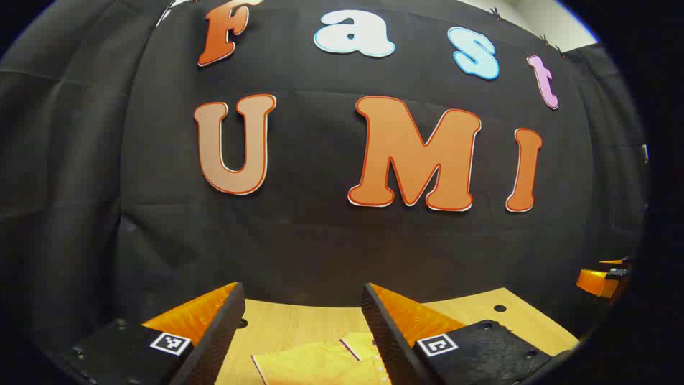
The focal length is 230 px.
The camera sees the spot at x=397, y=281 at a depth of 0.634 meters.
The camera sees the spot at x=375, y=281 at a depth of 0.642 meters.
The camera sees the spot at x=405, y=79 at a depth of 0.518 meters.
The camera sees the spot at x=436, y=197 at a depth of 0.562 meters.
